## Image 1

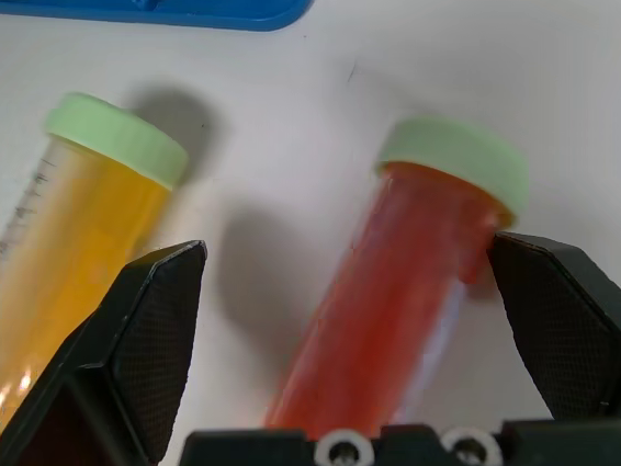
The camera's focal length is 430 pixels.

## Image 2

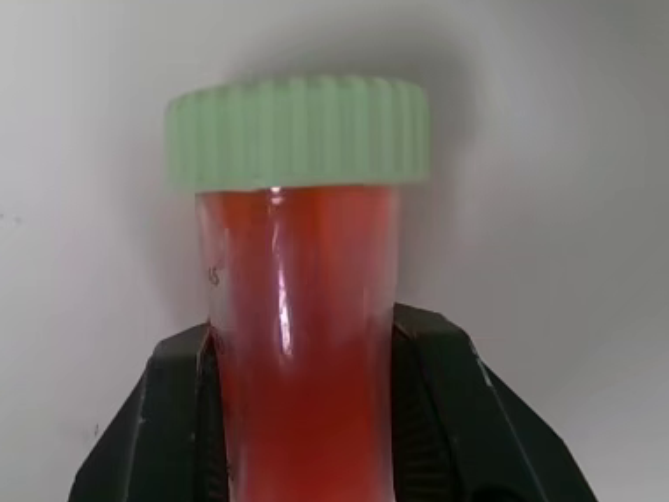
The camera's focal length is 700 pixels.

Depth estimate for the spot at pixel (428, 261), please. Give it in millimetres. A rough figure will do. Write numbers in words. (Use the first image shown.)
ninety-two millimetres
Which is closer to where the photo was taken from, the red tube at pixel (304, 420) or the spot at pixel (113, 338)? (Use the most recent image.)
the red tube at pixel (304, 420)
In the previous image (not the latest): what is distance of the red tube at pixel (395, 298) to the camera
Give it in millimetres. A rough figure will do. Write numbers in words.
ninety-one millimetres
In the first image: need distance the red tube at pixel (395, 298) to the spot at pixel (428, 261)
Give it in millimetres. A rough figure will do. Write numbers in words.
eleven millimetres
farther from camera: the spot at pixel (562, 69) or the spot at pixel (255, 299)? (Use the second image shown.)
the spot at pixel (562, 69)
